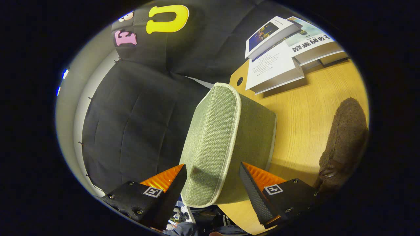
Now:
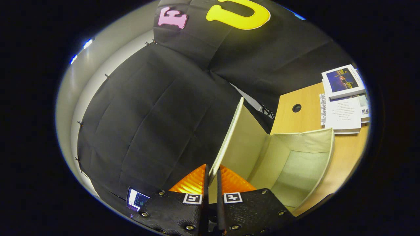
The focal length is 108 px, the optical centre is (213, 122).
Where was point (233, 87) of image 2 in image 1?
[194, 80]
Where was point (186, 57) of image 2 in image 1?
[147, 65]
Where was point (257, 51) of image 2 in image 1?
[194, 44]
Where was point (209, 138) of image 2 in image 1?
[181, 130]
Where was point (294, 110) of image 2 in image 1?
[238, 84]
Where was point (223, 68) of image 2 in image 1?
[178, 67]
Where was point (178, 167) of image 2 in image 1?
[162, 160]
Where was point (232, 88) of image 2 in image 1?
[192, 82]
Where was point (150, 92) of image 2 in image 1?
[126, 102]
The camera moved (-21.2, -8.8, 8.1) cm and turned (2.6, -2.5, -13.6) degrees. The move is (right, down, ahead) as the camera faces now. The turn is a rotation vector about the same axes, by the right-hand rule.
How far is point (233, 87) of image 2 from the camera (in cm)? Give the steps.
Match in image 1: (194, 80)
Lens distortion: too large to triangulate
Estimated depth ≈ 87.0 cm
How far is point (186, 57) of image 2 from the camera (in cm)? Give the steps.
Match in image 1: (147, 65)
Lens distortion: too large to triangulate
Estimated depth ≈ 73.9 cm
